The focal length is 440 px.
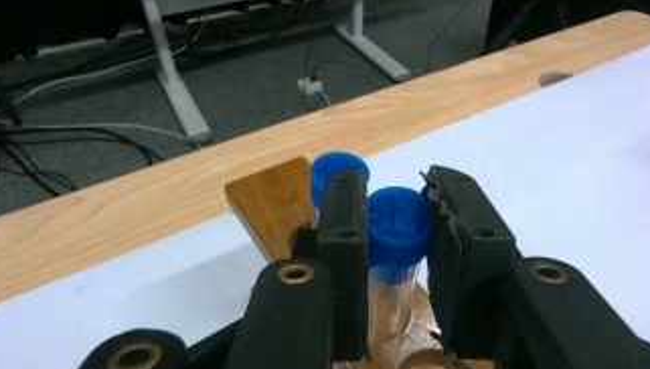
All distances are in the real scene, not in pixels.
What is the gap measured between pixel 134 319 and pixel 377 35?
1850mm

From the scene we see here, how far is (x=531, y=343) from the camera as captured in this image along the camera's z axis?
6.0cm

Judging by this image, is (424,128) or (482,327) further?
(424,128)

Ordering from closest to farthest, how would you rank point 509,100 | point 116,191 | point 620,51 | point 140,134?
point 116,191 → point 509,100 → point 620,51 → point 140,134

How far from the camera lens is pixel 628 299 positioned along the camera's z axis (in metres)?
0.225

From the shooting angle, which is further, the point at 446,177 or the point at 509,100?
the point at 509,100

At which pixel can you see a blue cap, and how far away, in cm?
[397, 226], 9.2 cm

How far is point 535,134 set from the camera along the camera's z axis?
33.4cm

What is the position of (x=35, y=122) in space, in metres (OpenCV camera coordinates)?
(-0.938, -0.200, 1.493)

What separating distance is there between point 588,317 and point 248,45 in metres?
1.922

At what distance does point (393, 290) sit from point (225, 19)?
7.076 ft

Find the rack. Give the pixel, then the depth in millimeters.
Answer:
(274, 199), 167 millimeters

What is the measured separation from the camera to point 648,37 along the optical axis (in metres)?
0.498

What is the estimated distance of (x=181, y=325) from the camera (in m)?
0.226

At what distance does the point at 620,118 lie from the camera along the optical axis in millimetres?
348

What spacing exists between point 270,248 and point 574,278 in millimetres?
101

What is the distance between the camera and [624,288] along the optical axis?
229 millimetres

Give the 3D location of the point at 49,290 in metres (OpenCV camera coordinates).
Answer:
(-0.148, 0.058, 0.245)

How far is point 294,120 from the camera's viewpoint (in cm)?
39.0
